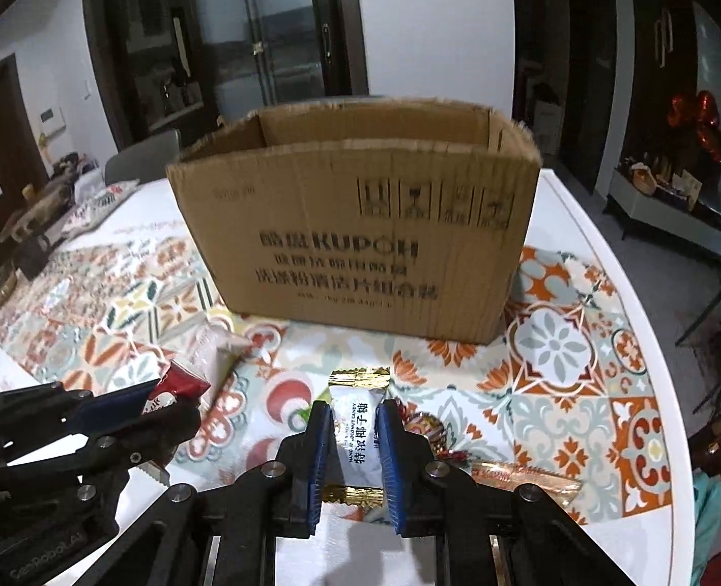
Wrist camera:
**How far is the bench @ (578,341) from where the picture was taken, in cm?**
Roughly 22.2 centimetres from the viewpoint.

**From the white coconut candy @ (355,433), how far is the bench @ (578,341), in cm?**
22.2 centimetres or so.

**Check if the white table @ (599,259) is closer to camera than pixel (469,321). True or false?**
False.

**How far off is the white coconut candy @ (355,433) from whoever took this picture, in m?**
Roughly 0.109 metres from the viewpoint.

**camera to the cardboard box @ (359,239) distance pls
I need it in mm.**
Close to 182 millimetres.

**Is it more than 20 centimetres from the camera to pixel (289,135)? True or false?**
True.

